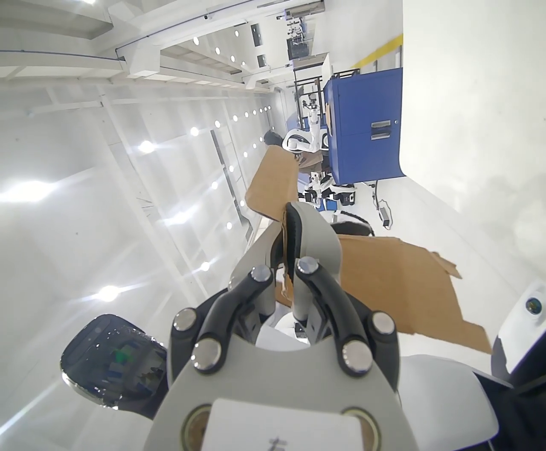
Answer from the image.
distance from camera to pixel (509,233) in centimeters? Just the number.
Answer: 30.6
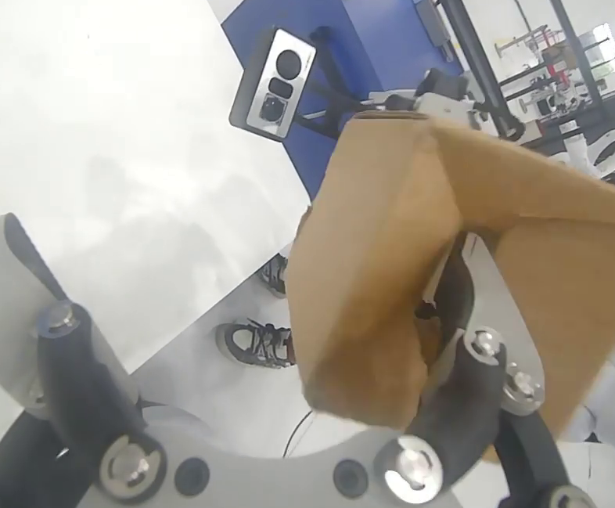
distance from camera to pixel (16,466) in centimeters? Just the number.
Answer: 6.9
